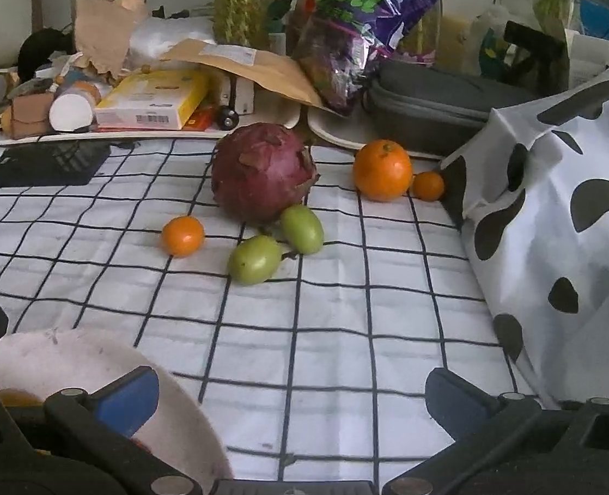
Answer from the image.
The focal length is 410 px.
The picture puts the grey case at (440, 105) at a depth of 349 millimetres.
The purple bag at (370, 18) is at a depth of 389 millimetres.
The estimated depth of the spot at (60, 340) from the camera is 189 millimetres.
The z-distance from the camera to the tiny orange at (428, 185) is 350 millimetres.
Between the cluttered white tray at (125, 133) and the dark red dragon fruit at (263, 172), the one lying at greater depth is the cluttered white tray.
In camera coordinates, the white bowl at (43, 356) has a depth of 186 millimetres.
